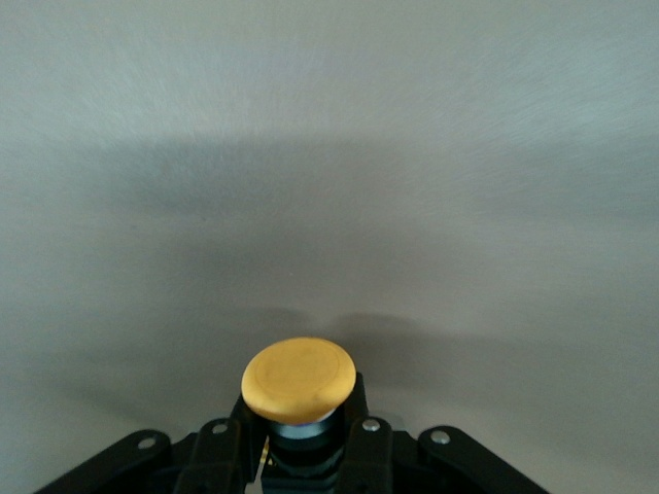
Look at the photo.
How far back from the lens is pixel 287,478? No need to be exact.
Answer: 13 cm
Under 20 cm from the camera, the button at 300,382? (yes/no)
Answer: yes
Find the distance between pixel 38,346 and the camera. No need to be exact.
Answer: 21 cm
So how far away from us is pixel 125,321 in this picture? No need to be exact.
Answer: 20 cm
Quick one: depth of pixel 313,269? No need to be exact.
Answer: 18 cm
